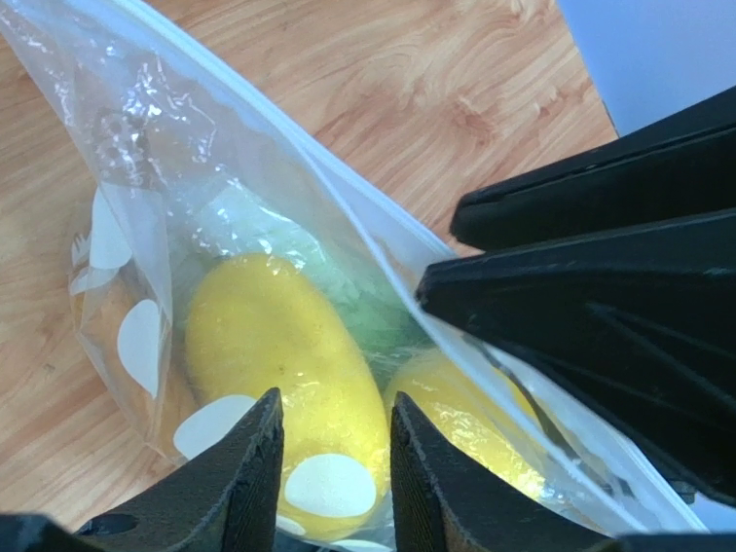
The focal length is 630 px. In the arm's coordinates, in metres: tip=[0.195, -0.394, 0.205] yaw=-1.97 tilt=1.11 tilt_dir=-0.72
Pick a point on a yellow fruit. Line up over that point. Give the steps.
Yellow fruit: pixel (268, 339)
Where the gripper would land: (126, 409)
Gap right in the picture ≈ 0.002 m
Gap up in the picture ≈ 0.020 m
Picture right, in the arm's axes = (cos(yaw), sin(yaw)) = (cos(-1.97), sin(-1.97)) = (-0.389, -0.921)
Picture up, in the arm's axes = (-sin(yaw), cos(yaw)) = (0.921, -0.389)
Move = gap right × picture right + gap up × picture up = 0.002 × (-0.389, -0.921) + 0.020 × (0.921, -0.389) = (0.018, -0.010) m
Target = tip + move = (0.195, -0.394) + (0.018, -0.010) = (0.213, -0.404) m
Length of the move = √(0.018² + (-0.010)²) = 0.021 m
Lined up before the move (within 0.02 m)? 0.021 ≥ 0.02, so no
